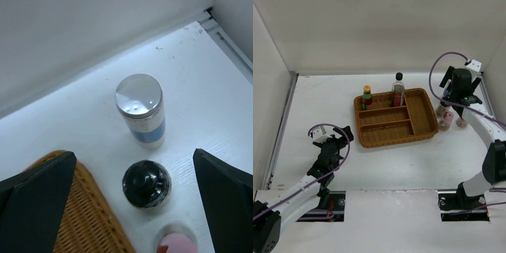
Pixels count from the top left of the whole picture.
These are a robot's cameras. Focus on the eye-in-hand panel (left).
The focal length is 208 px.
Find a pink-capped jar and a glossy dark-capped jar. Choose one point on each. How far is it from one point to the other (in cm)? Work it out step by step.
Pink-capped jar: pixel (176, 245), depth ≈ 22.7 cm
Glossy dark-capped jar: pixel (146, 183), depth ≈ 24.3 cm
Offset in the image plane ≈ 7.2 cm
Depth offset = 24.3 - 22.7 = 1.6 cm
Distance = sqrt(offset in the image plane^2 + depth offset^2) = sqrt(7.2^2 + 1.6^2) = 7.4 cm
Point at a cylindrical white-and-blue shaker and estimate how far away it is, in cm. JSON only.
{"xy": [140, 108], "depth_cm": 24.5}
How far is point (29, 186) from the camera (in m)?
0.09
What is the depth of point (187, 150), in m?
0.37
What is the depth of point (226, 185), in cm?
9.3
